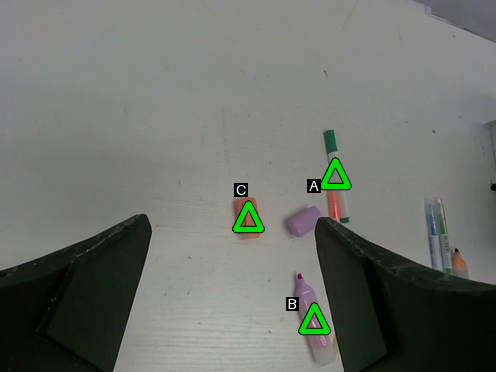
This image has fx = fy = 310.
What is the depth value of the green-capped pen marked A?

around 39.5 cm

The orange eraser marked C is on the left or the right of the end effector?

right

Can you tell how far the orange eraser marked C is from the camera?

around 33.5 cm

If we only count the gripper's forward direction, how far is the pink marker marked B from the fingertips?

around 2.3 cm

